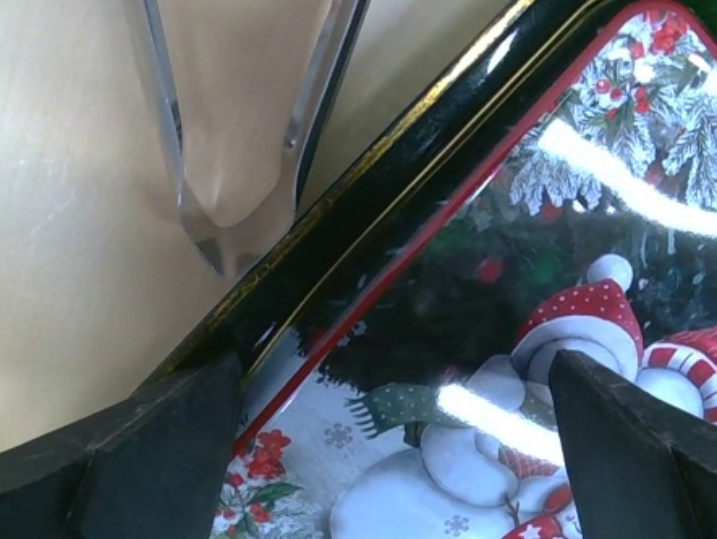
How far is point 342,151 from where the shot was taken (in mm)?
141

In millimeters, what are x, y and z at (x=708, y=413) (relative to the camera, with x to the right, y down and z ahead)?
(89, 37, 151)

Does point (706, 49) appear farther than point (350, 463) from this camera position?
No

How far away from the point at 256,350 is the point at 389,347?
30 millimetres

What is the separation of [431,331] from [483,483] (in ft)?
0.148

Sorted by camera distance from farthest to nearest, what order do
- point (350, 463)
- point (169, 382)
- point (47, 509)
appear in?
1. point (350, 463)
2. point (169, 382)
3. point (47, 509)

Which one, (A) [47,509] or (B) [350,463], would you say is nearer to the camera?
(A) [47,509]

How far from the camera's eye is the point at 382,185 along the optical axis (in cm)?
13.1

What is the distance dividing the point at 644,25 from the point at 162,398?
0.113 m

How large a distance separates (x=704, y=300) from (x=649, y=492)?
7.7 cm

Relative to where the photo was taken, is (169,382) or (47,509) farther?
(169,382)

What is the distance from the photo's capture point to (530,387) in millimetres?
144

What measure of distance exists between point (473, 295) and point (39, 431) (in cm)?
10.8

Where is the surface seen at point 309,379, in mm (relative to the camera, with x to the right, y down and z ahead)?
(-10, 24, 139)

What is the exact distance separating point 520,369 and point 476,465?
0.089ft

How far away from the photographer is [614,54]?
120 millimetres

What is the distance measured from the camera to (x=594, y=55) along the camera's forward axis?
0.120 m

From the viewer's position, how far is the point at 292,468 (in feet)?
0.486

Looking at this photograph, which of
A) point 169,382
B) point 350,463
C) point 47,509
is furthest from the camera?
point 350,463

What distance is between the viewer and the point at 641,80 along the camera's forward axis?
123mm

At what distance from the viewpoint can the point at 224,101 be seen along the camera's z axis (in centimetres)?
13.2

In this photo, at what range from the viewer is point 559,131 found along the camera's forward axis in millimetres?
124

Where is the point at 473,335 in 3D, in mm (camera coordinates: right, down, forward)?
(25, 15, 138)
